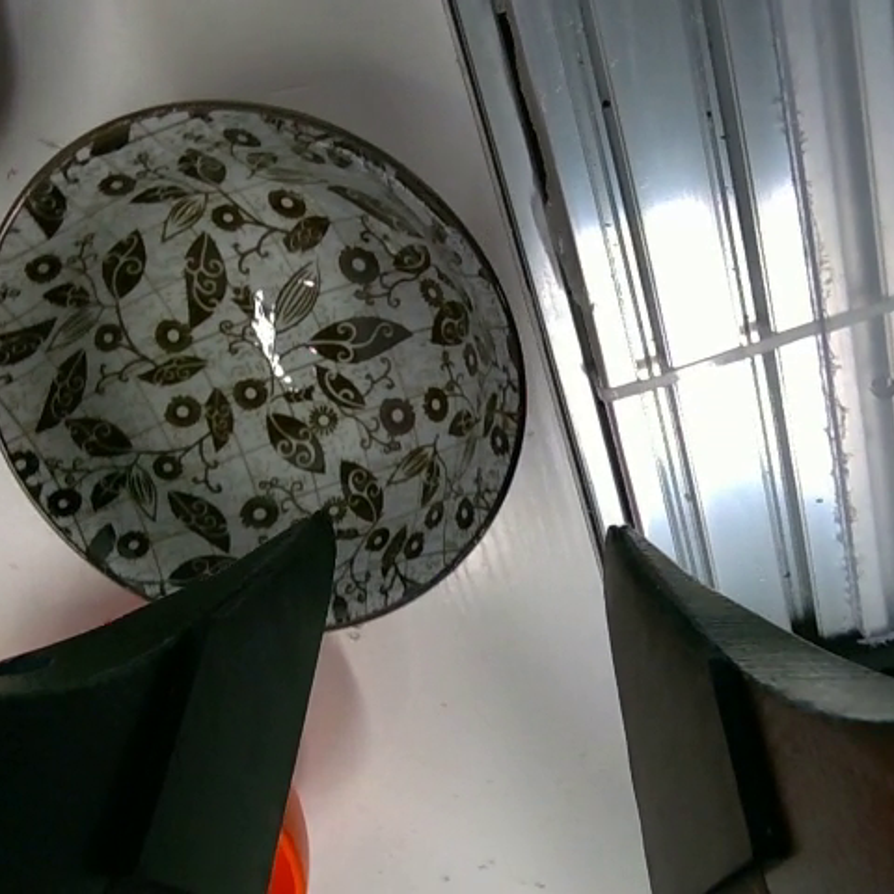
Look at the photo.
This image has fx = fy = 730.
Does aligning the hand with the grey-patterned bowl at (244, 330) involve moving right? (Y/N)
Answer:
N
How much more must the gripper move forward for its fingers to be level with the grey-patterned bowl at (244, 330)? In centimetres, please. Digits only.
Answer:
6.7
